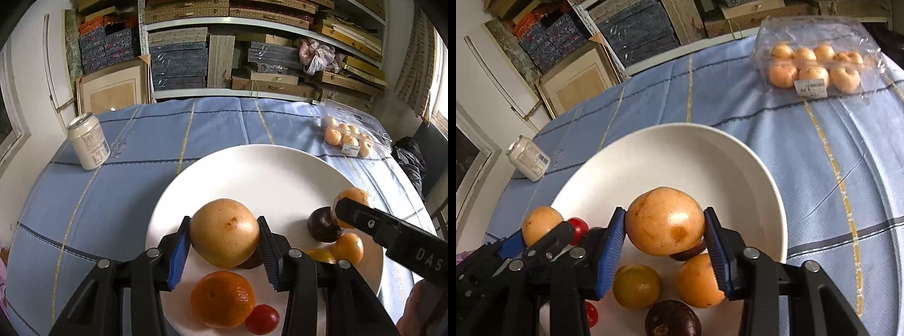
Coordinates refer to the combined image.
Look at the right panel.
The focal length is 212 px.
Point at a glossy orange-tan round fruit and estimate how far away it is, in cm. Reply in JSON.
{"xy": [666, 219], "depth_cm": 10.3}
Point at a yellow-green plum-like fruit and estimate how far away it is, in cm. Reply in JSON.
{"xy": [637, 285], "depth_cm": 12.3}
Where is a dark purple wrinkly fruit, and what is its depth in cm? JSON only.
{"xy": [672, 326], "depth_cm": 10.1}
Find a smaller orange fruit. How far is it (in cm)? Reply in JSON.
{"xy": [696, 281], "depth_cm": 11.4}
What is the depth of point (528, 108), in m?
1.270
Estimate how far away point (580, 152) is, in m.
0.364
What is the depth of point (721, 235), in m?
0.091
